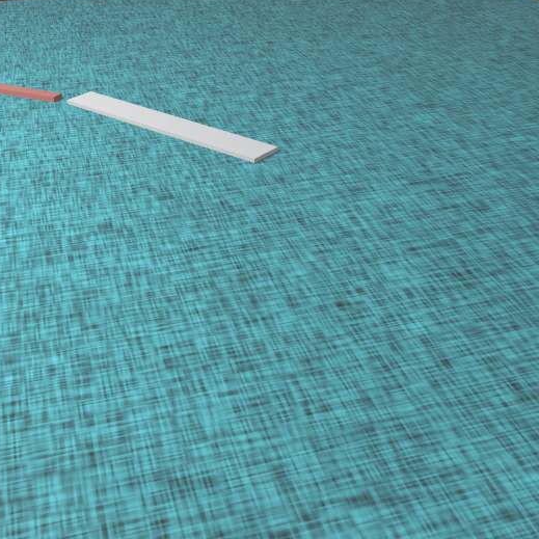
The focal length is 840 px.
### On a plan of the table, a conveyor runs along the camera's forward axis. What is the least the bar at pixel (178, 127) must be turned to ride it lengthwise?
Around 51 degrees

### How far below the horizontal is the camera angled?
Around 31 degrees

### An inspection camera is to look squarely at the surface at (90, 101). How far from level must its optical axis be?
Around 89 degrees

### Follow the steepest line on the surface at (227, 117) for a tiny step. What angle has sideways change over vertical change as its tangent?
Around 90 degrees

